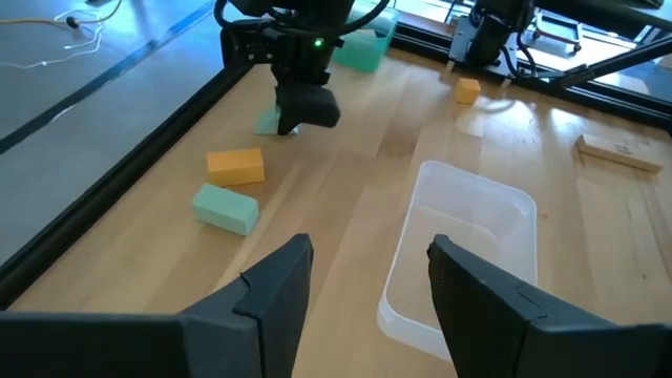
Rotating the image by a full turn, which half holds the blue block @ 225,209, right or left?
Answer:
left
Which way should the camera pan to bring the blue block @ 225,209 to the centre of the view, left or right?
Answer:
left
